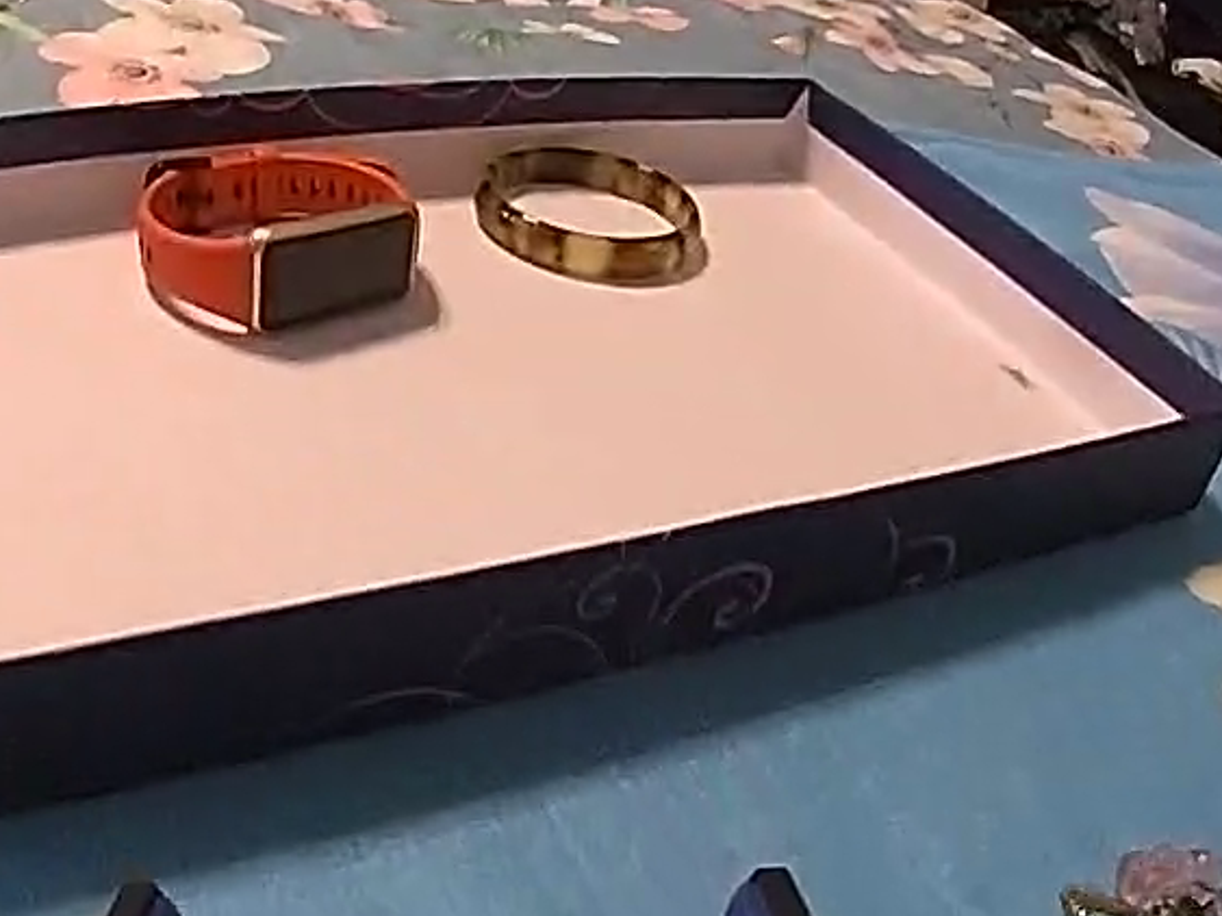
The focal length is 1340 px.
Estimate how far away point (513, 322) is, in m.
0.307
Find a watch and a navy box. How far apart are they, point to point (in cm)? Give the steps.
Watch: at (248, 242), depth ≈ 27.3 cm
Navy box: at (116, 545), depth ≈ 23.4 cm
Offset across the image ≈ 6.7 cm
Depth offset = 27.3 − 23.4 = 3.9 cm
Straight-line distance = √(offset across the image² + depth offset²) = √(6.7² + 3.9²) = 7.8 cm
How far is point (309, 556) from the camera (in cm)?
23.8
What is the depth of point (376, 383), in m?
0.281
